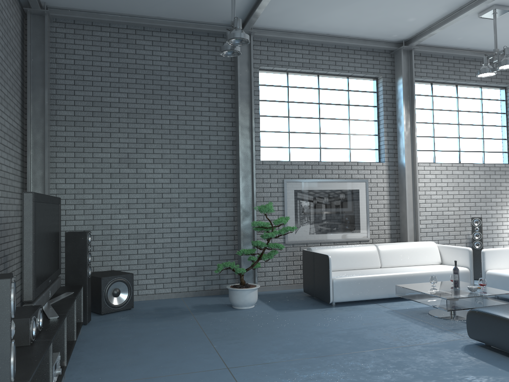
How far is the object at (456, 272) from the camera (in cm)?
516.2
